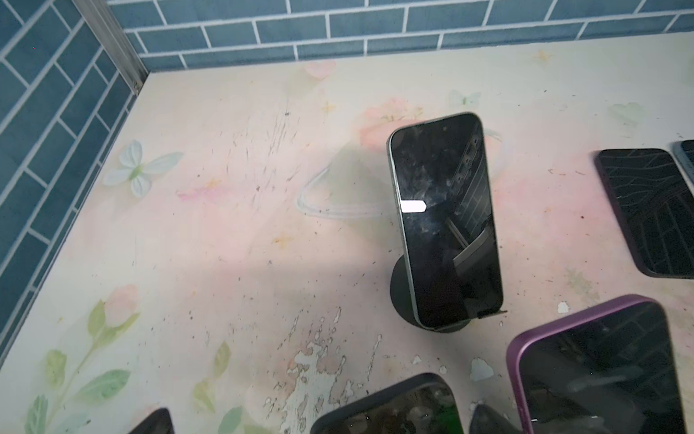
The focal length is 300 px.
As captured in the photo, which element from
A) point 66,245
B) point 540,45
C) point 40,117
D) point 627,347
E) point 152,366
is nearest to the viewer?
point 627,347

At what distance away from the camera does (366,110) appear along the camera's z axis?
1.527 feet

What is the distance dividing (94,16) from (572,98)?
739mm

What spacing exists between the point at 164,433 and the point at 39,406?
33.3cm

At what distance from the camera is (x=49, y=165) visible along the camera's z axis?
40.8 centimetres

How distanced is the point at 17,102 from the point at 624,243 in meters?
0.737

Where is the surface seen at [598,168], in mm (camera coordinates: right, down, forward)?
(289, -49, 386)

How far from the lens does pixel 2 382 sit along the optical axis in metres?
0.268

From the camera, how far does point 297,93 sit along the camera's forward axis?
0.496 metres

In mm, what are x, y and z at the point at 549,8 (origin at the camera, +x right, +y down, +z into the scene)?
(307, -296, 529)

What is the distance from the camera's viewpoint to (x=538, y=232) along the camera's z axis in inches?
13.60

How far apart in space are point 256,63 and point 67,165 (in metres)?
0.355

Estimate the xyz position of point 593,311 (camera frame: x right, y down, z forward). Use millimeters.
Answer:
(111, 41, 145)

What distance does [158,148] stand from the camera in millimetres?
443

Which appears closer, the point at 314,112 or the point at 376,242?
the point at 376,242

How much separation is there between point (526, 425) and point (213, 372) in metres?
0.256

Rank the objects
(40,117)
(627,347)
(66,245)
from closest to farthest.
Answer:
(627,347) < (66,245) < (40,117)

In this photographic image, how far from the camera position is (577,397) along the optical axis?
0.459 feet

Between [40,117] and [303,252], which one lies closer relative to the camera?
[303,252]

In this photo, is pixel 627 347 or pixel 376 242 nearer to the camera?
pixel 627 347

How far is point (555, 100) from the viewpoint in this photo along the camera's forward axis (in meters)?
0.457

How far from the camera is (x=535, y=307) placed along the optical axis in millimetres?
301

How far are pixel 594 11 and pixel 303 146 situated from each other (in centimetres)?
49.3
